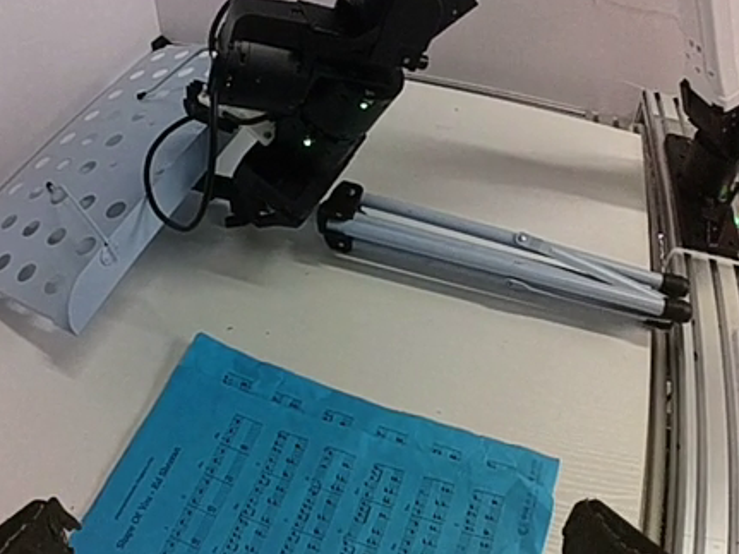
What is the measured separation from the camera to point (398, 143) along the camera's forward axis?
2.150 feet

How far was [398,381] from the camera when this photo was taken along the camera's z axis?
1.471 feet

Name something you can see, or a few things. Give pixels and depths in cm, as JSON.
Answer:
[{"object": "blue sheet-music page", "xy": [304, 493], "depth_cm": 38.3}]

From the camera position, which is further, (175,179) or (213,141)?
(175,179)

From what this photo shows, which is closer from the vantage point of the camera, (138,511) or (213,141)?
(138,511)

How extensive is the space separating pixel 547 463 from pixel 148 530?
0.284m

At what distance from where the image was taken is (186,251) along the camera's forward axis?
0.532 meters

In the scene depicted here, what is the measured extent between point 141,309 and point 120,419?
0.108 meters

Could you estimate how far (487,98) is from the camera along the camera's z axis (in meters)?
0.730

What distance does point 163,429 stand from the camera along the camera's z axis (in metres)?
0.406

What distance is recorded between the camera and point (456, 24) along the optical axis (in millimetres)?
730

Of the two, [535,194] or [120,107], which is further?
[120,107]

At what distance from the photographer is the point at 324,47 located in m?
0.333

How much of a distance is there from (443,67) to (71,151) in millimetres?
505

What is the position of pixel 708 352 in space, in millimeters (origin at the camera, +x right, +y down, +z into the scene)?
(299, 69, 456)

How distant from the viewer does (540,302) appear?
505 mm

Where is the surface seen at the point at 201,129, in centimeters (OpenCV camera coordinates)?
(-14.8, -13.0, 49.2)

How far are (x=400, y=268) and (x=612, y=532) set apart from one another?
1.464ft
